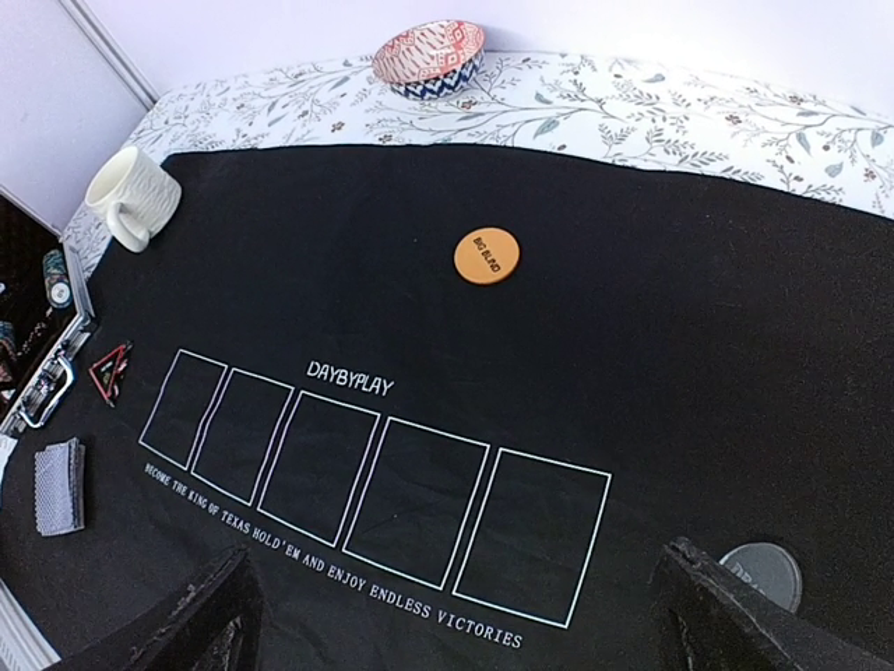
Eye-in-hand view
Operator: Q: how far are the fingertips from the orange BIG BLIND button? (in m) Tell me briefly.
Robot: Estimated at 0.278 metres.
